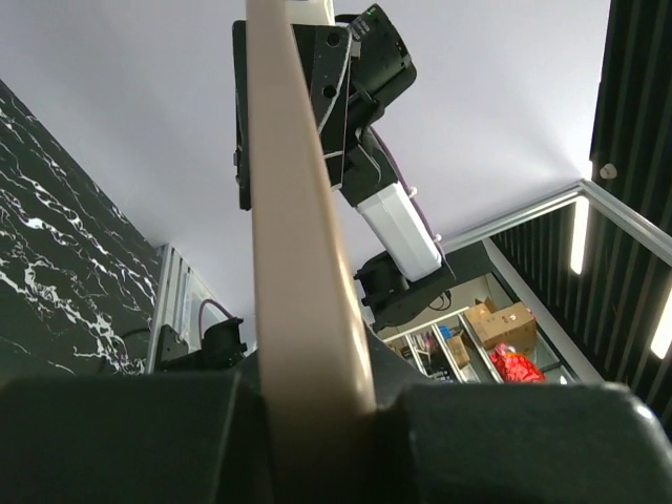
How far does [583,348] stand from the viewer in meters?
3.677

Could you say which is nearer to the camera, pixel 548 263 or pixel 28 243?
pixel 28 243

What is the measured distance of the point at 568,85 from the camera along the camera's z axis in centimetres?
80.1

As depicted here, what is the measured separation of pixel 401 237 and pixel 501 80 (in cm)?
46.3

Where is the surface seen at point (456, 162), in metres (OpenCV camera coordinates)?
(0.247, -0.195, 0.852)

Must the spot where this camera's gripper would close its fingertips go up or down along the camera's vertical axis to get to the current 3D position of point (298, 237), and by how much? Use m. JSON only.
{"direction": "up", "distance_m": 0.023}

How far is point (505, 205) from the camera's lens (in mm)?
966

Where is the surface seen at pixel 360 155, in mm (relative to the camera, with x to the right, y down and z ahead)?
(22, -93, 382)

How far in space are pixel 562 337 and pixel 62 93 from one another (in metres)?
3.982

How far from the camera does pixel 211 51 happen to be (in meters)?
0.642

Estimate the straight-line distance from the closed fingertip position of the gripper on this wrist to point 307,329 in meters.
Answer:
0.073

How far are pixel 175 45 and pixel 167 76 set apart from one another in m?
0.049

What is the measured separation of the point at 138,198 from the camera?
0.758 m

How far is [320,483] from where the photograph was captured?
0.065 metres

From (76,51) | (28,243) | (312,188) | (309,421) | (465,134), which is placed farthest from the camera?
(465,134)

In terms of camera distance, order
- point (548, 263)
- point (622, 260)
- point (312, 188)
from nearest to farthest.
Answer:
point (312, 188) → point (622, 260) → point (548, 263)

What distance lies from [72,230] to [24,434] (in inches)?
24.96

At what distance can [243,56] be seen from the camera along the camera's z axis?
256 mm

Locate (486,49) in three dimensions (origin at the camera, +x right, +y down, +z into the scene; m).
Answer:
(0.263, -0.364, 0.716)

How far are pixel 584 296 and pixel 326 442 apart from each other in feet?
13.037

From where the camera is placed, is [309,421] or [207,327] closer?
[309,421]

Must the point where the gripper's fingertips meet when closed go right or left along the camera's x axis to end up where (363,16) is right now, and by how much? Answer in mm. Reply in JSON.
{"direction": "right", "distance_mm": 24}

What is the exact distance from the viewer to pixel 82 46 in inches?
23.35

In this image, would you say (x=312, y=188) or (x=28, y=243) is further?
(x=28, y=243)

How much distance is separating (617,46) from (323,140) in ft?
10.365

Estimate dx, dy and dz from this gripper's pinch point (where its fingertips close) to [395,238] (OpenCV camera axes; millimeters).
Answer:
(72, -40, 348)

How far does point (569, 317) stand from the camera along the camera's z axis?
3.673 meters
